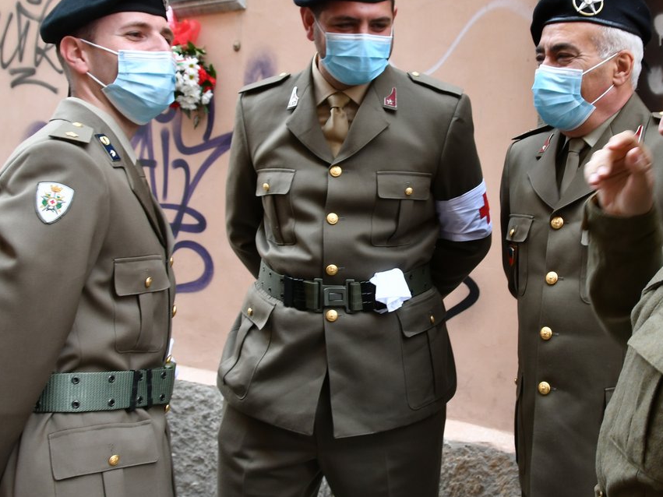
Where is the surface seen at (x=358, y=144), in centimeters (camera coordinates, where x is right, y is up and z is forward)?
(8, 29, 245)

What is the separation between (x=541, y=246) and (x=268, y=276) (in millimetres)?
795

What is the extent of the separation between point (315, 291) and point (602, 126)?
91cm

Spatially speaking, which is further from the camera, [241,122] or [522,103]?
[522,103]

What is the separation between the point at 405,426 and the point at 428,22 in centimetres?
183

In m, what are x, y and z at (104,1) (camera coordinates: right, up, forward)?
(-0.56, 0.61, 2.17)

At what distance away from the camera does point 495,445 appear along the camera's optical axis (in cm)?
339

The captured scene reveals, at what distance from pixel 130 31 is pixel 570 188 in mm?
1210

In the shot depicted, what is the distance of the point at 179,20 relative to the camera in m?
4.51

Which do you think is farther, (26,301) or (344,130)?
(344,130)

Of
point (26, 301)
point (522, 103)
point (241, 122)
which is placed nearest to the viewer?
point (26, 301)

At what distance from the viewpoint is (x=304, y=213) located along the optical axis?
2460 mm

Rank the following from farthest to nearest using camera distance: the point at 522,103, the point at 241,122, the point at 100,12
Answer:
the point at 522,103 > the point at 241,122 > the point at 100,12

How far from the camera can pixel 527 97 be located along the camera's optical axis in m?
3.27

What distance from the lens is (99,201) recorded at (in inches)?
76.1

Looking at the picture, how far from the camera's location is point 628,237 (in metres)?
1.69

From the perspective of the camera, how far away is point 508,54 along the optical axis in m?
3.31

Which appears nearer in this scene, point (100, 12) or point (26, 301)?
point (26, 301)

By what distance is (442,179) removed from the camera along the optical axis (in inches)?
99.2

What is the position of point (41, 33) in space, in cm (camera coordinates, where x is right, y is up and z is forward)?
(-68, 51, 211)

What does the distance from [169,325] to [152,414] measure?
0.21 m

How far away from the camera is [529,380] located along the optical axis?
2.37 meters

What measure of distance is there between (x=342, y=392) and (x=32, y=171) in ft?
3.22
